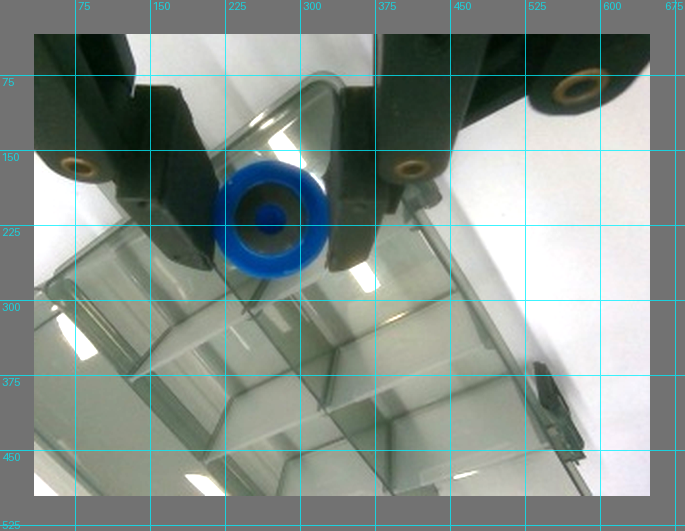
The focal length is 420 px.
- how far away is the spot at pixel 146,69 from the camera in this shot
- about 15.3 centimeters
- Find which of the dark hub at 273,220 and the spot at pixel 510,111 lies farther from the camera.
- the spot at pixel 510,111
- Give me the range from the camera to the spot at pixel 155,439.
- about 23.1 centimeters
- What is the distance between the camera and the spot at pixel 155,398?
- about 17.0 centimeters
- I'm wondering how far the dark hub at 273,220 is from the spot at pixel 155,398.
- about 12.3 centimeters
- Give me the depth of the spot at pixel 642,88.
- about 14.3 centimeters
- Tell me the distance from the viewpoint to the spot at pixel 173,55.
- about 15.1 centimeters
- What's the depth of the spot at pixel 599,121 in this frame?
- about 14.8 centimeters
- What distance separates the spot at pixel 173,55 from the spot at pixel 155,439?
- about 19.9 centimeters
